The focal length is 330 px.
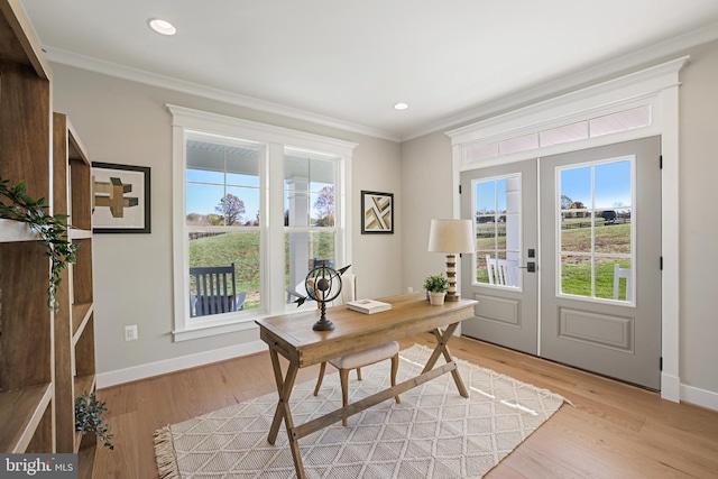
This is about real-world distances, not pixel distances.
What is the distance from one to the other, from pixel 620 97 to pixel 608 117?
17 cm

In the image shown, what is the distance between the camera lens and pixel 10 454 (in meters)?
0.69

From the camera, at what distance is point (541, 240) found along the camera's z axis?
10.5 feet

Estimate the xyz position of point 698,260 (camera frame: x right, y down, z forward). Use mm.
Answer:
(2449, 154, 2348)

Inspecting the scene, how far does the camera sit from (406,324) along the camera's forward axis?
204cm

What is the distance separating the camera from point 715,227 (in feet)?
7.46

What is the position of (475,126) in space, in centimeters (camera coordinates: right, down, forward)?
(131, -128, 367)

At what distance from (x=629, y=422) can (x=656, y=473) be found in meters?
0.50

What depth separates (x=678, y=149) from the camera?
2410 mm

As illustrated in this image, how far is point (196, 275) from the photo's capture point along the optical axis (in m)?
3.23

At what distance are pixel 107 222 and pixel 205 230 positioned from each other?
78cm

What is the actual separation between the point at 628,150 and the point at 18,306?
3737mm

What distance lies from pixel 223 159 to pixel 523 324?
3537 mm

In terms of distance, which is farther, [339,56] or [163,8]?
[339,56]

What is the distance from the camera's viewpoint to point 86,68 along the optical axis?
8.50 feet

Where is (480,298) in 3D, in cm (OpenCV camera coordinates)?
(139, 68, 372)

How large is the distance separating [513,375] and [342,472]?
1.85m

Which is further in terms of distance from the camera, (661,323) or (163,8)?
(661,323)

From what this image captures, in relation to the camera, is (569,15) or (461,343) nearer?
(569,15)

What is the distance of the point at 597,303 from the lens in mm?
2879

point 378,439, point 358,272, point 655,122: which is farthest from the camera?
point 358,272

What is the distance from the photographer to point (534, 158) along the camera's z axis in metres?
3.23

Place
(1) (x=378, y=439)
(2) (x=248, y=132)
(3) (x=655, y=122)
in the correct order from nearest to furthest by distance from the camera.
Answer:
(1) (x=378, y=439), (3) (x=655, y=122), (2) (x=248, y=132)
